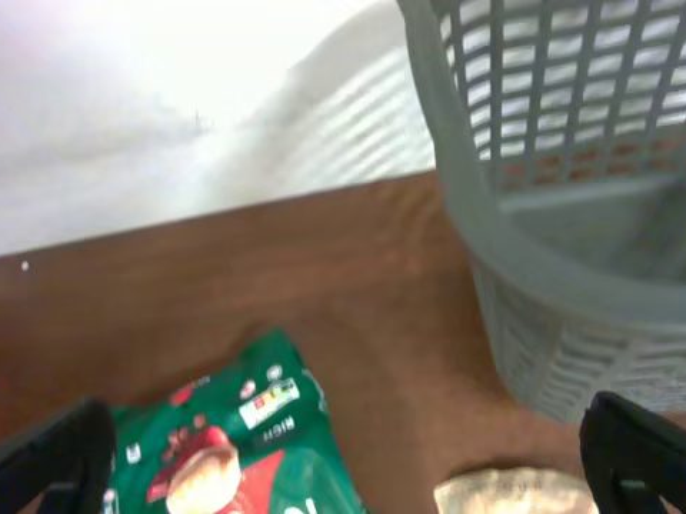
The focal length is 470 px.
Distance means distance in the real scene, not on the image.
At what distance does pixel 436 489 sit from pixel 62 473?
346 millimetres

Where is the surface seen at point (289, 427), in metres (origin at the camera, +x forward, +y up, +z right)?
(0.347, -0.128, -0.040)

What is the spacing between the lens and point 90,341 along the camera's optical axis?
525 mm

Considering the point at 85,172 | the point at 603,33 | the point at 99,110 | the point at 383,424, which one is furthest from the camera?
the point at 85,172

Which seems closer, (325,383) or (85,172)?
(325,383)

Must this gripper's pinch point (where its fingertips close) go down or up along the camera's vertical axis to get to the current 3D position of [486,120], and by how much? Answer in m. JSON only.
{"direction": "up", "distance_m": 0.152}

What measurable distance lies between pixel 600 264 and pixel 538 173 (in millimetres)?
105

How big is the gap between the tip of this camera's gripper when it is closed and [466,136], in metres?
0.136

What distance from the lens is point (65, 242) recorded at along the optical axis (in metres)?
0.633

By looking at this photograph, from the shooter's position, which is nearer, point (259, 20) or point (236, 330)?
point (259, 20)

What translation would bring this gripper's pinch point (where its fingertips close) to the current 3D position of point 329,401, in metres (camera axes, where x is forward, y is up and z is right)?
(0.332, -0.100, -0.015)

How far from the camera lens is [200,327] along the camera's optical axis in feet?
1.660

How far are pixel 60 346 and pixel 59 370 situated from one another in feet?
0.104

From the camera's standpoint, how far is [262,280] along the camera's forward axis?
52.6 cm

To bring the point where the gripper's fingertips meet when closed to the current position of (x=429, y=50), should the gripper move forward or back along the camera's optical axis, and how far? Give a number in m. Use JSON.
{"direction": "forward", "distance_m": 0.136}

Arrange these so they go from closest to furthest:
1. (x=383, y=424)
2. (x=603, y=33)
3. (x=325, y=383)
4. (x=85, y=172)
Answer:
(x=603, y=33) < (x=383, y=424) < (x=325, y=383) < (x=85, y=172)

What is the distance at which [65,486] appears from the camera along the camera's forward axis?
0.081 metres

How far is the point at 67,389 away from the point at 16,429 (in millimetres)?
58

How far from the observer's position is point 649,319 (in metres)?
0.131

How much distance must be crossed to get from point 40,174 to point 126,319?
0.634 feet

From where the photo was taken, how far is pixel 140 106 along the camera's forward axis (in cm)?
47.9

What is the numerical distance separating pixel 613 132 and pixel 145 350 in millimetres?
514

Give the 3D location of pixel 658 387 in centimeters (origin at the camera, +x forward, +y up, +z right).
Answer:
(24.5, -7.1, 17.2)

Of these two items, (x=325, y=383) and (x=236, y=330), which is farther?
(x=236, y=330)

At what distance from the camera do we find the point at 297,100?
48.5 centimetres

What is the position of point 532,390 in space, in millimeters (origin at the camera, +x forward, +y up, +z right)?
(301, -88, 125)

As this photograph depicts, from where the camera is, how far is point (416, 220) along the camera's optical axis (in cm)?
53.1
